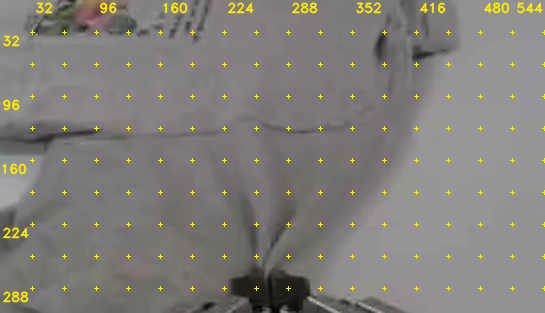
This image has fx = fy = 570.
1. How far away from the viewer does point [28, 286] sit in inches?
9.5 inches.
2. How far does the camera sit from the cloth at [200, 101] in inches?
13.9 inches.
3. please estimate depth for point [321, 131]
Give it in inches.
12.7 inches.
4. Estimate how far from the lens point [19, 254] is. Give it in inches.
10.1 inches.
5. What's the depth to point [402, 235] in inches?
10.0 inches.
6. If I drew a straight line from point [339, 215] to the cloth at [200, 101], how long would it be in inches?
5.2 inches.
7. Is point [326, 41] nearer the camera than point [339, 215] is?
Nope.
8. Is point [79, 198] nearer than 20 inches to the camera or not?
Yep.
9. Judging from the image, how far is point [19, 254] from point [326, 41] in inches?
9.8 inches.
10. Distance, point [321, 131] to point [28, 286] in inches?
6.8 inches.
